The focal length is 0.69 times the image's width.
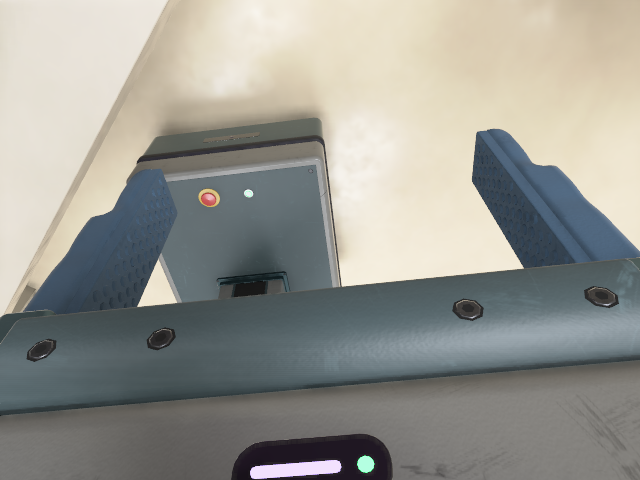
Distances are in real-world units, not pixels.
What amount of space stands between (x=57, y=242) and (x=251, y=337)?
1541mm

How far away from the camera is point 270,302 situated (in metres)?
0.078

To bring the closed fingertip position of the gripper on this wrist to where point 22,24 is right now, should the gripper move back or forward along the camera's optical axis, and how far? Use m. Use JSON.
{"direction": "forward", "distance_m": 0.148}

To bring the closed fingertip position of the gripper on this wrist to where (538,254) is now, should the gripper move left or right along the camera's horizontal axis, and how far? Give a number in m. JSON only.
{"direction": "right", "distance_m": 0.056}

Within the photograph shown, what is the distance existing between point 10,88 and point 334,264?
85.3cm

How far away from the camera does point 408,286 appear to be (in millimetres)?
77

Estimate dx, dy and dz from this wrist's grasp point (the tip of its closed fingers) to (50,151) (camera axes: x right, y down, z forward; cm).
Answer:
(-22.3, -4.9, 20.5)

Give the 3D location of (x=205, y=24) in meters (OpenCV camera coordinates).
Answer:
(-0.264, -0.497, 1.024)

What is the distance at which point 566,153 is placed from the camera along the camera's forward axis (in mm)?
1238

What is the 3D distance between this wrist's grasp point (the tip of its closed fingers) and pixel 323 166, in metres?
0.813

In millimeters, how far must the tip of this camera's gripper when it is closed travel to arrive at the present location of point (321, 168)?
812

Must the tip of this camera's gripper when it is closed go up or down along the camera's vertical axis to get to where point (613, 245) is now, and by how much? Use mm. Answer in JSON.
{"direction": "down", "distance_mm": 25}

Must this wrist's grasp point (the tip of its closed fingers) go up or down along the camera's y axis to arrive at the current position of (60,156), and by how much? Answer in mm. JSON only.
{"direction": "up", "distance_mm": 46}

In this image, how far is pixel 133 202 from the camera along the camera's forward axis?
0.141 metres

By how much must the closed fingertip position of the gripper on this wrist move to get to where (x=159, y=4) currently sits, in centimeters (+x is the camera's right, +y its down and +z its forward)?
(-11.0, -13.8, 14.3)

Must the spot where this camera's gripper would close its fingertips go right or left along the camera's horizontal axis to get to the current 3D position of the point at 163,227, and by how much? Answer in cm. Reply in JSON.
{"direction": "left", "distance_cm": 5.4}

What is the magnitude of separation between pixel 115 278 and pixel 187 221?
3.125 feet

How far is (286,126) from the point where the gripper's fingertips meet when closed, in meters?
0.974

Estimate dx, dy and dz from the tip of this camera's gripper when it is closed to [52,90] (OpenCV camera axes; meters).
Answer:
(-0.203, -0.090, 0.176)

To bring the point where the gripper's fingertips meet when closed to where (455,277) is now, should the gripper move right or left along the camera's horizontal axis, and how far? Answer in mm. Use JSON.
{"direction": "right", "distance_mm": 24}
